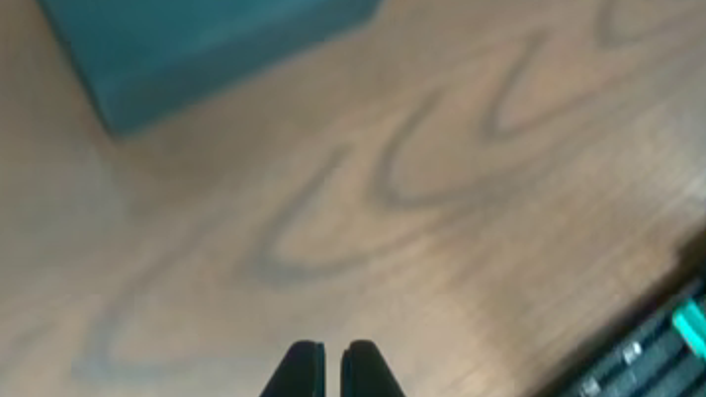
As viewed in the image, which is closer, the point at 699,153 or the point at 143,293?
the point at 143,293

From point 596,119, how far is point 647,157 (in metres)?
0.048

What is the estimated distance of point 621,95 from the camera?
0.503 metres

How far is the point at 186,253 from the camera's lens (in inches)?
15.67

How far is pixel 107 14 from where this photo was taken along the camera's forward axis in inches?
13.15

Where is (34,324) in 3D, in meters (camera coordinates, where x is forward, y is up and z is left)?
(0.368, -0.072, 0.184)

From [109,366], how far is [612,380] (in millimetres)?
312

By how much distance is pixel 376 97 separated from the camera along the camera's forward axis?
1.487 feet

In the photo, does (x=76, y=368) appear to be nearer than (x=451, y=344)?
Yes

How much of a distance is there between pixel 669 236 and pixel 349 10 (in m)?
0.286

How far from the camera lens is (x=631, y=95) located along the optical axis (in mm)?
506

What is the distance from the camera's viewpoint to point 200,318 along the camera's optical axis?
0.391m

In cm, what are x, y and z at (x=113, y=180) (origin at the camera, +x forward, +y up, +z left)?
(39.7, 1.1, 15.0)

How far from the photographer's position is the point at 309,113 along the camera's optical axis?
43.8 cm

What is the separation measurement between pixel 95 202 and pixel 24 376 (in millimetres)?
105

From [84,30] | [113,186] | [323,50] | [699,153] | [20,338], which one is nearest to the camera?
[84,30]

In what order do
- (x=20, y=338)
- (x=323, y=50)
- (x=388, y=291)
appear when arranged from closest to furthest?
(x=20, y=338)
(x=388, y=291)
(x=323, y=50)

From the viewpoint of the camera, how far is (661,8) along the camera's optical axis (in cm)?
53.5

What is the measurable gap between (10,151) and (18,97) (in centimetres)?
3.6

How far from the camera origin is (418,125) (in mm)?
456

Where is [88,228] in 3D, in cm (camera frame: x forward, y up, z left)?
(38.7, -1.8, 16.2)

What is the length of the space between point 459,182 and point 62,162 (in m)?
0.262
